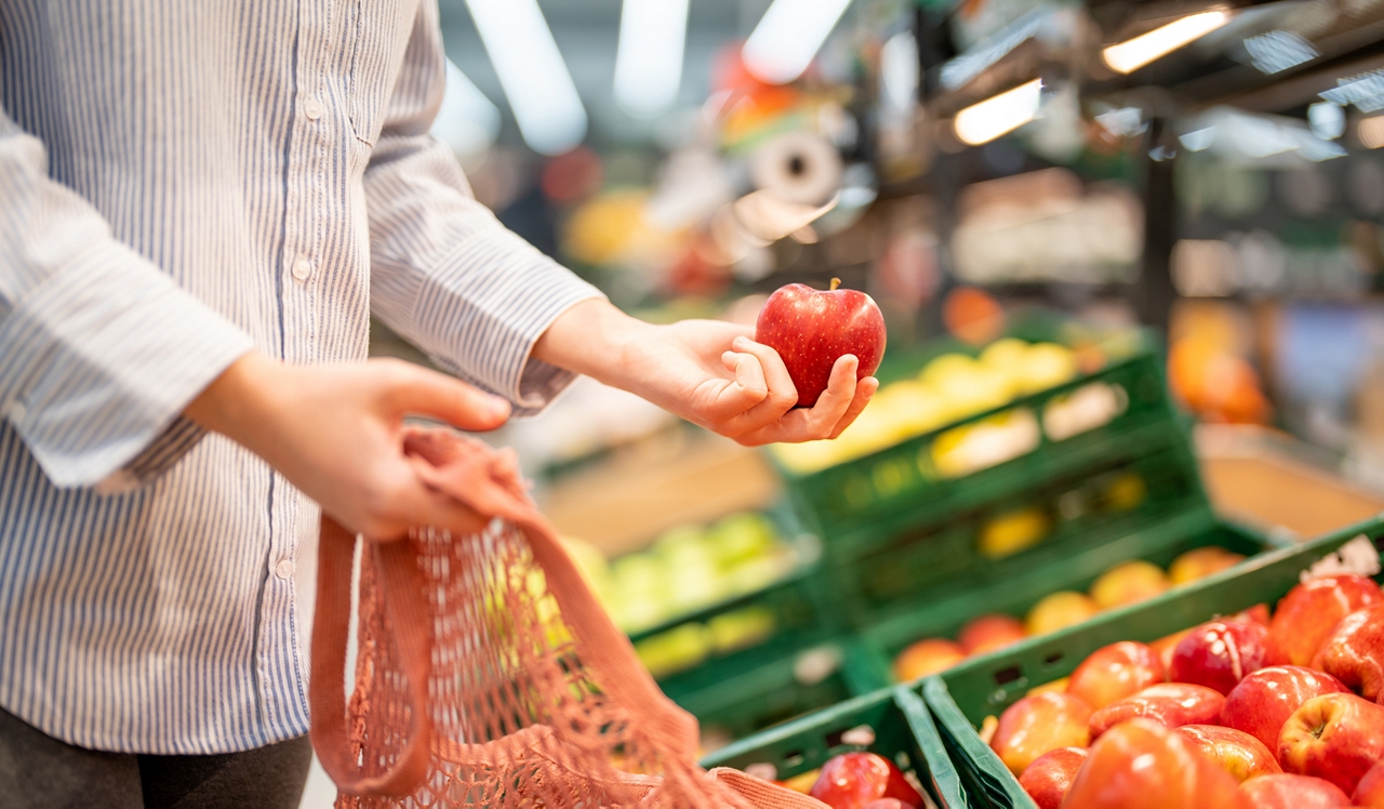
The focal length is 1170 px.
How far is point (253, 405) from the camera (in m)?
0.475
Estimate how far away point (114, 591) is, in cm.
54.4
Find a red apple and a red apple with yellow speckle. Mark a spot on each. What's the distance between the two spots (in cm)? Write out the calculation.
Red apple: pixel (1161, 706), depth ≈ 69.3 cm
Red apple with yellow speckle: pixel (821, 334), depth ≈ 72.2 cm
Offset in the image plane ≈ 29.7 cm
Depth offset = 72.2 − 69.3 = 2.9 cm
Distance = √(offset in the image plane² + depth offset²) = √(29.7² + 2.9²) = 29.8 cm
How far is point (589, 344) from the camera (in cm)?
68.6
